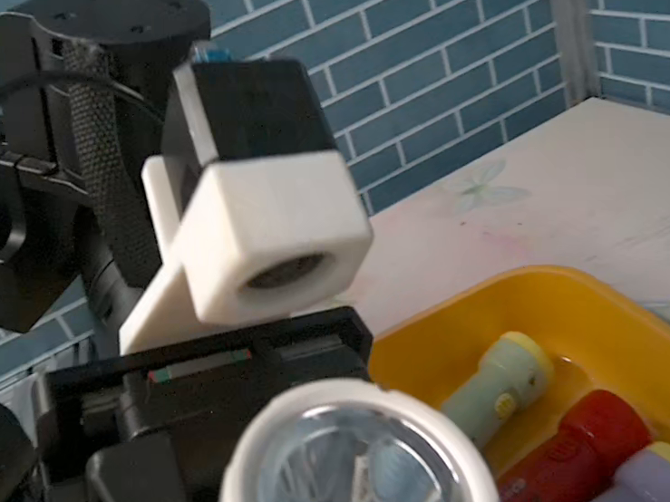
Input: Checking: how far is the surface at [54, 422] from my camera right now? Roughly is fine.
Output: It's 17 centimetres away.
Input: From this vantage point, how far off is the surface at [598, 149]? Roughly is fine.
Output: Close to 73 centimetres.
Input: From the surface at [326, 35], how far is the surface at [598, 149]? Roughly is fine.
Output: Roughly 34 centimetres in a straight line.
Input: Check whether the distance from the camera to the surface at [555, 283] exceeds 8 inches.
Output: yep
